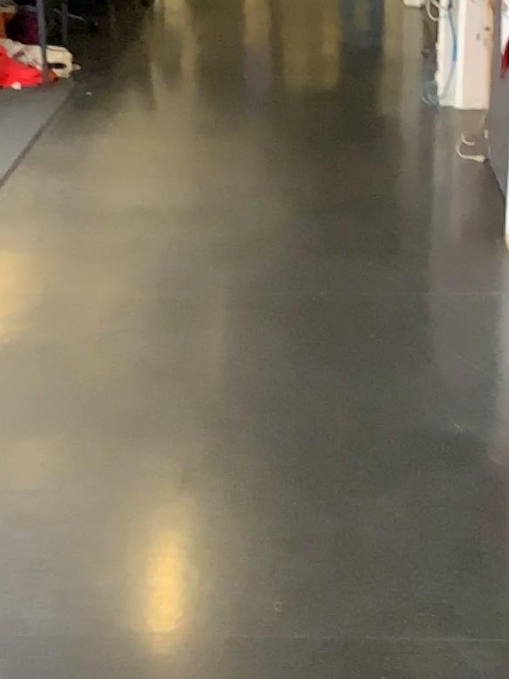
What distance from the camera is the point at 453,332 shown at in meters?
4.07

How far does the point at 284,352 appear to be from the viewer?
3.96 m

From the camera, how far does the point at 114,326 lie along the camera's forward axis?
4.18 metres

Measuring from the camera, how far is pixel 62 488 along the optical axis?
3.25 meters

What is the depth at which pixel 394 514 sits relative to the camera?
3095 millimetres

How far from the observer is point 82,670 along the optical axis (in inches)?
102

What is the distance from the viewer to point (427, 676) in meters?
2.54
